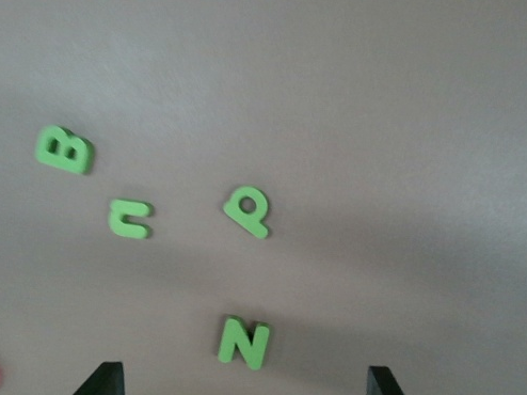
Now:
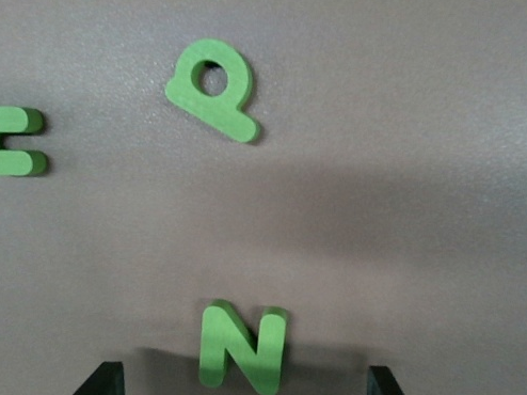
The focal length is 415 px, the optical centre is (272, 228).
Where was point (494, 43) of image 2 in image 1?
[385, 207]
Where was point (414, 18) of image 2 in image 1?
[349, 190]
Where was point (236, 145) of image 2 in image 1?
[255, 238]
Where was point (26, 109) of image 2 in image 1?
[148, 206]
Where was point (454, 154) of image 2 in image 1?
[363, 256]
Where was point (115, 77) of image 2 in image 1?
[197, 195]
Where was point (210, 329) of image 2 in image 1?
[228, 331]
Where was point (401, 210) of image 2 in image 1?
[334, 280]
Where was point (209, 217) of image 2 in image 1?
[236, 272]
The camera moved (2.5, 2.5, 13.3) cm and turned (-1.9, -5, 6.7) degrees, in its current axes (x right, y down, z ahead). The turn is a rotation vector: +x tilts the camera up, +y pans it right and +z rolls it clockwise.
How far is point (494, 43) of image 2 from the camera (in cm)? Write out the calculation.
In image 1: (385, 207)
Lens distortion: small
With the camera's turn undone = (385, 207) rotated by (1.9, 5, -6.7) degrees = (421, 177)
Parallax in y = 177 - 43 = 134 px
Pixels from centre = 177 - 228 = -51 px
Depth = (focal length × move down - pixels from centre × move ahead) / parallax = (415 × 2.5 - (-51) × 13.3) / 134 = (1037.5 - (-678.3)) / 134 = 1715.8 / 134 = 12.8 cm
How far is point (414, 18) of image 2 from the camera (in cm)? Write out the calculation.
In image 1: (349, 190)
Lens distortion: small
With the camera's turn undone = (349, 190) rotated by (1.9, 5, -6.7) degrees = (382, 164)
Parallax in y = 164 - 18 = 146 px
Pixels from centre = 164 - 228 = -64 px
Depth = (focal length × move down - pixels from centre × move ahead) / parallax = (415 × 2.5 - (-64) × 13.3) / 146 = (1037.5 - (-851.2)) / 146 = 1888.7 / 146 = 12.9 cm
